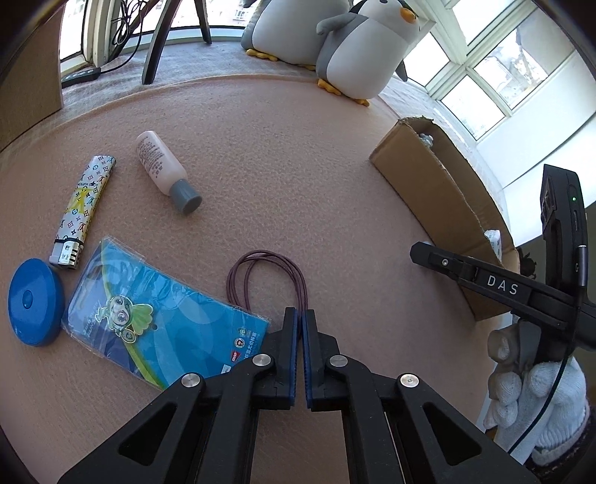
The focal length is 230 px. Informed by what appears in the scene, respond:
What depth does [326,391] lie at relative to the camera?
6.7 centimetres

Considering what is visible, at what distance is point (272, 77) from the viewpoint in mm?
243

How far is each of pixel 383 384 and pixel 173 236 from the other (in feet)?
0.42

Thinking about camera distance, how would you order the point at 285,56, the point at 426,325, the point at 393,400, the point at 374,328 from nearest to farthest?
the point at 393,400 → the point at 374,328 → the point at 426,325 → the point at 285,56

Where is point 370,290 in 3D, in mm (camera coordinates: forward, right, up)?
(164, 53, -27)

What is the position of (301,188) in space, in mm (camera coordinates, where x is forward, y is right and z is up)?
(177, 2, 52)

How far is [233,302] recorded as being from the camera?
0.12 meters

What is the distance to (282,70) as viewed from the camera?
27.4 cm

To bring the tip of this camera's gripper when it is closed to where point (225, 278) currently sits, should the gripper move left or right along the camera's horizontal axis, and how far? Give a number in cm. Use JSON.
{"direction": "left", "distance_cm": 4.1}

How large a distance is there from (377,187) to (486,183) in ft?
2.55

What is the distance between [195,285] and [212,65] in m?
0.30

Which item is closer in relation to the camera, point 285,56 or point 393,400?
point 393,400

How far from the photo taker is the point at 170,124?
15.0cm

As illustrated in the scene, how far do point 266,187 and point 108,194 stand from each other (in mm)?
115

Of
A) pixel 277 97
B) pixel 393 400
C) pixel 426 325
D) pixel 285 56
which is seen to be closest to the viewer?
pixel 393 400

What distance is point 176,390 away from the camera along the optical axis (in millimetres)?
58

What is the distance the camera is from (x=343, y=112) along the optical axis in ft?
0.90

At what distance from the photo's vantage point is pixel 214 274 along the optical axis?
12.3 cm

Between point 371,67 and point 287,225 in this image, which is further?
point 371,67

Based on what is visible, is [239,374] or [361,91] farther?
[361,91]

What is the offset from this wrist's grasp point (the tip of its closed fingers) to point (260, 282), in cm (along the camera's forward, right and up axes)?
(0.2, -2.2, 1.8)

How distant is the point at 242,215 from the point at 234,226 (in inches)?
0.40

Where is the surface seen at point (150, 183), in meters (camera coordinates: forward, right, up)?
(0.125, -0.100, 0.048)

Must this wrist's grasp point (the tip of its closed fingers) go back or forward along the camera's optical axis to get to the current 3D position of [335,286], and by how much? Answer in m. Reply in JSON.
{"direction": "forward", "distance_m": 0.022}

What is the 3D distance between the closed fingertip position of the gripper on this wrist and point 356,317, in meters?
0.04

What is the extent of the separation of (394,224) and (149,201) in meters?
0.21

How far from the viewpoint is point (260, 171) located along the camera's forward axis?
0.546 feet
